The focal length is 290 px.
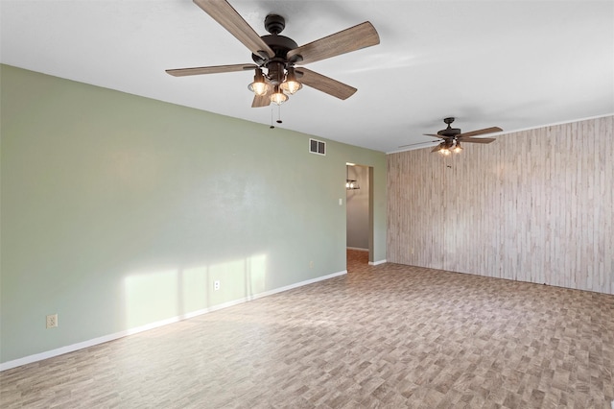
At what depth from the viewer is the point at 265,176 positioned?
459 centimetres

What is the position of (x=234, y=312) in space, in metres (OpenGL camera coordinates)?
(-0.96, -1.43, -3.86)

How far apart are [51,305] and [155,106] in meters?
2.36

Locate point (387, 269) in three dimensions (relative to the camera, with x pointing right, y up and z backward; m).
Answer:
(1.74, -1.41, -6.31)

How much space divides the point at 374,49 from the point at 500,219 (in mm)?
4513

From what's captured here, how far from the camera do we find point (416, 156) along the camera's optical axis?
6.60m

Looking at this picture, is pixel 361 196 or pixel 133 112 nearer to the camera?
pixel 133 112

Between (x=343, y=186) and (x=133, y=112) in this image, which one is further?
(x=343, y=186)

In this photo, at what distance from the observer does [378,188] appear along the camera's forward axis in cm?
695

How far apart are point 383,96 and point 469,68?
94cm

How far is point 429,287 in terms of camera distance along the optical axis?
491cm

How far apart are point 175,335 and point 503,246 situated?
5.56 m

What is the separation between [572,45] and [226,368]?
12.9ft

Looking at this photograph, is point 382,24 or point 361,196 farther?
point 361,196

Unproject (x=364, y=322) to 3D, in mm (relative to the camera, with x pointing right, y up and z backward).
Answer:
(685, -1409, -3482)

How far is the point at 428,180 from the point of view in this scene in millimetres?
6395

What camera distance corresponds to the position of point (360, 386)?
226 cm

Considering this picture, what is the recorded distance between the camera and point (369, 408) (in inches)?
79.4

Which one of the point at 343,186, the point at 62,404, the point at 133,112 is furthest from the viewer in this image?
the point at 343,186

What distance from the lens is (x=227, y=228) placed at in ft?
13.6

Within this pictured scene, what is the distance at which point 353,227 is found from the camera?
9031 millimetres

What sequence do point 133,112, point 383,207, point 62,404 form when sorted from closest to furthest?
point 62,404 < point 133,112 < point 383,207

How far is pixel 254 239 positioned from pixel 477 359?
10.1ft
